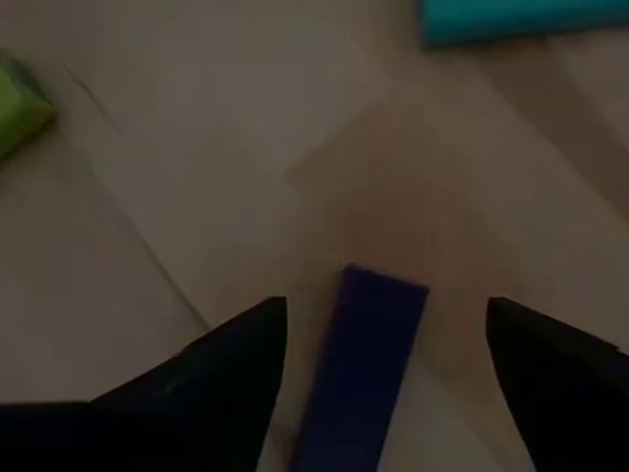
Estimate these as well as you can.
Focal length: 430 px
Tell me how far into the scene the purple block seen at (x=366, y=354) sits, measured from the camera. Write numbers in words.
twelve centimetres
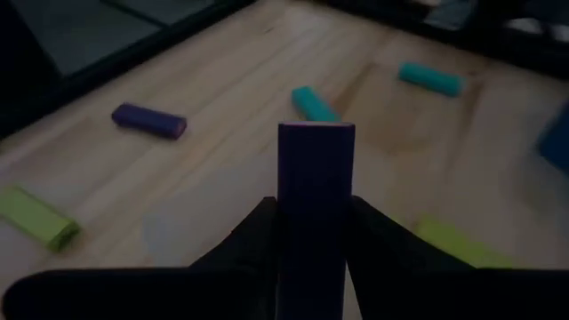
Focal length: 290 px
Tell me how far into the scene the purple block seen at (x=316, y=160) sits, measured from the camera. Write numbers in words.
nine centimetres
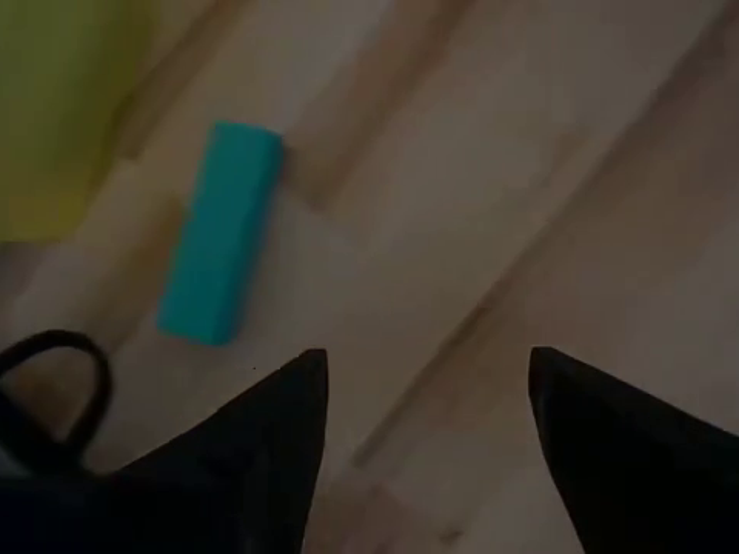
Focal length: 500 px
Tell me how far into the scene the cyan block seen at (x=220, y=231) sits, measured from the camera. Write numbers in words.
eighteen centimetres
